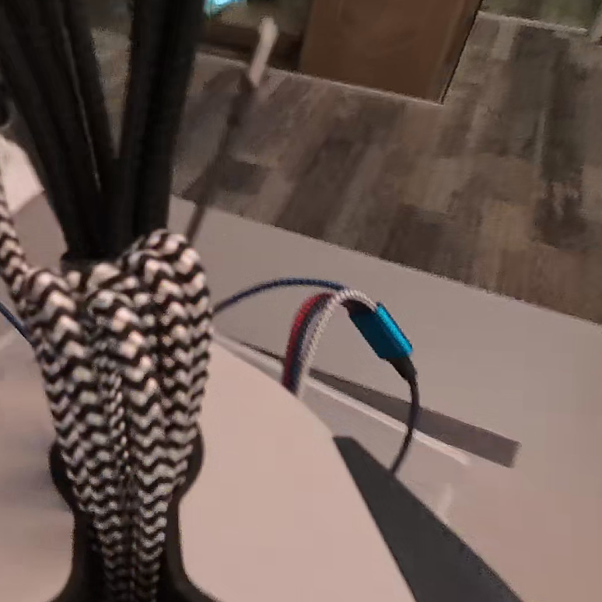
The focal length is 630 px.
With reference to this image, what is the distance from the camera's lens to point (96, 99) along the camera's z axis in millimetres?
94

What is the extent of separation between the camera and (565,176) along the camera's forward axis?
2.477 metres

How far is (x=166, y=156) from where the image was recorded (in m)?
0.096

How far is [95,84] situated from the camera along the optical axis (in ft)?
0.310
